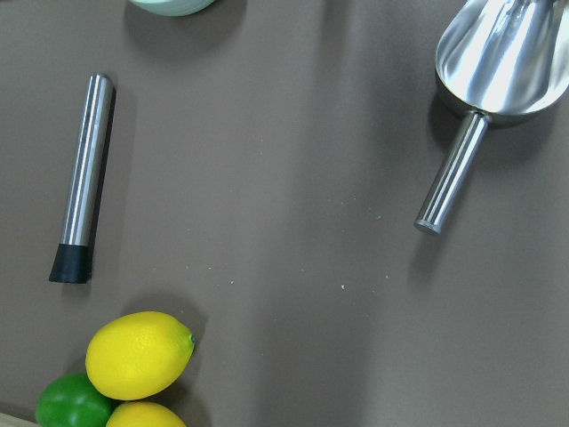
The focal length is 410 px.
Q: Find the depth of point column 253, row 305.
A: Roughly 0.358 metres.
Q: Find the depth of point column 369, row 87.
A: Roughly 0.364 metres.
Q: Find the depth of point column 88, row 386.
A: Roughly 0.343 metres.
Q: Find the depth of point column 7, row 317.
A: Roughly 0.410 metres.
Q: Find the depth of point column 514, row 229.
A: Roughly 0.322 metres.
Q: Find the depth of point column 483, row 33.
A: Roughly 0.319 metres.
